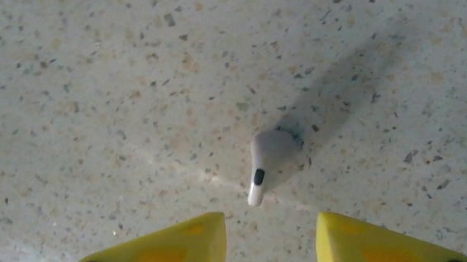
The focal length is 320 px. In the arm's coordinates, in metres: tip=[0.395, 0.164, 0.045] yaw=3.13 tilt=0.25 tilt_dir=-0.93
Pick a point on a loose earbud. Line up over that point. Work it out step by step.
Loose earbud: pixel (271, 152)
Spot straight below the gripper: (283, 175)
Error right in the picture ≈ -0.003 m
Error up in the picture ≈ 0.014 m
Picture right, in the arm's axes = (cos(yaw), sin(yaw)) = (cos(3.13), sin(3.13)) = (-1.000, 0.012)
Picture up, in the arm's axes = (-sin(yaw), cos(yaw)) = (-0.012, -1.000)
Move = error right * picture right + error up * picture up = -0.003 * (-1.000, 0.012) + 0.014 * (-0.012, -1.000) = (0.003, -0.014) m
Goal = tip + move = (0.395, 0.164) + (0.003, -0.014) = (0.398, 0.150) m
Distance to move = sqrt(0.003^2 + (-0.014)^2) = 0.014 m
Lined up to begin with (within 0.02 m)? 0.014 < 0.02, so yes
